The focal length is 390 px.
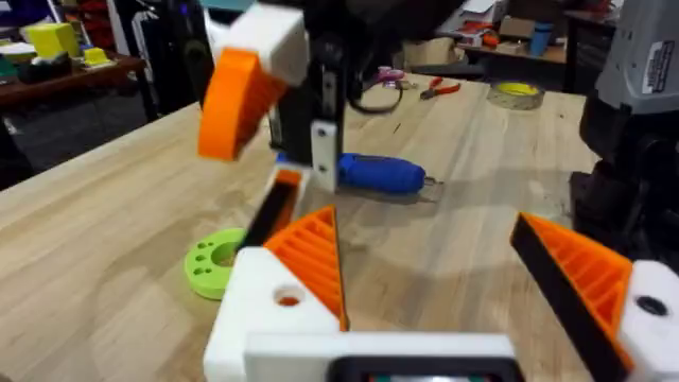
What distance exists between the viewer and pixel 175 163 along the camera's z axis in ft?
1.928

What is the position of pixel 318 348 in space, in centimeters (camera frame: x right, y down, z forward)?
(-0.5, 4.1, 10.4)

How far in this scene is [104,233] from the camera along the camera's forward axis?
44.9 centimetres

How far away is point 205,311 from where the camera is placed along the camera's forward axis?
355mm

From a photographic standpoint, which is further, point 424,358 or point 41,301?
point 41,301

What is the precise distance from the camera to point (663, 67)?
0.325m

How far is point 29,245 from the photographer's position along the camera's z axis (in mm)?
431

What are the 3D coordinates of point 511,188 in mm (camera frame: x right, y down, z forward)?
(241, -9, 530)

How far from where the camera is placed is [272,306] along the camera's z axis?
13.1 centimetres

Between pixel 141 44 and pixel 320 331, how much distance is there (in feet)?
9.127

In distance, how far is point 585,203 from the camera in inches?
18.09

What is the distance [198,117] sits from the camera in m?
0.740

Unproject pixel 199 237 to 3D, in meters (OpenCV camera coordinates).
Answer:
(-0.157, 0.048, 0.443)

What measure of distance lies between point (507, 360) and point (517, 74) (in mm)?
2092

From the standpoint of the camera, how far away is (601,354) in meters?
0.138

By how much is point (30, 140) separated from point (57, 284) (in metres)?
3.018

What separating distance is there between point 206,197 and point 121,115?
3.070 metres

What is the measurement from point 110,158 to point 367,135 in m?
0.414

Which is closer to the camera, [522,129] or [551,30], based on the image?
[522,129]

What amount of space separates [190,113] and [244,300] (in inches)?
27.80

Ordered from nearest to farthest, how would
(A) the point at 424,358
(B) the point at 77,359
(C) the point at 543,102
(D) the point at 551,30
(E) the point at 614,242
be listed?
(A) the point at 424,358 < (B) the point at 77,359 < (E) the point at 614,242 < (C) the point at 543,102 < (D) the point at 551,30

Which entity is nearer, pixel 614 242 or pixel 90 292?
pixel 90 292

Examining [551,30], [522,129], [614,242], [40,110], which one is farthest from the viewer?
[40,110]
